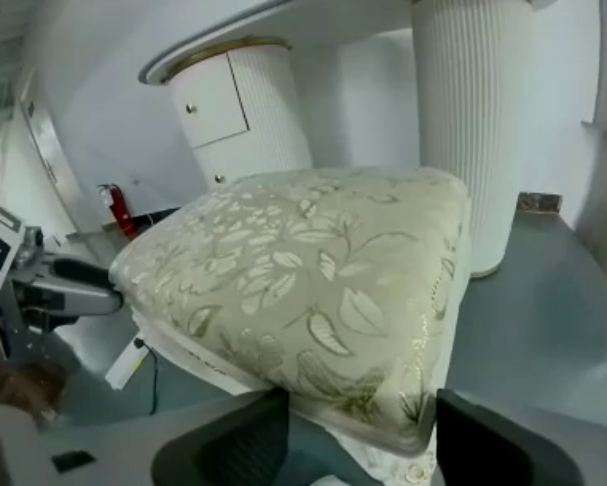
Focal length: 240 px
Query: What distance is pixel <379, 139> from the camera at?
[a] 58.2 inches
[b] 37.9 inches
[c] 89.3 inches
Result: b
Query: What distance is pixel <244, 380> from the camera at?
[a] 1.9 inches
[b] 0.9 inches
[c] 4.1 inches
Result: c
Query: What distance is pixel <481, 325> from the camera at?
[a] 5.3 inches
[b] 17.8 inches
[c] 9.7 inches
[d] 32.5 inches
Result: b
